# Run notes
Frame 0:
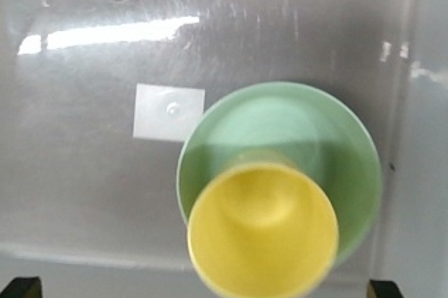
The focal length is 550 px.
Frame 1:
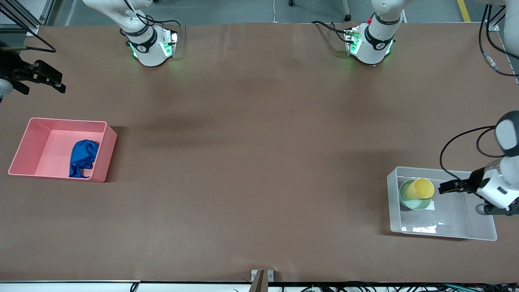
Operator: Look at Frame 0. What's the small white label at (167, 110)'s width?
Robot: 44 millimetres
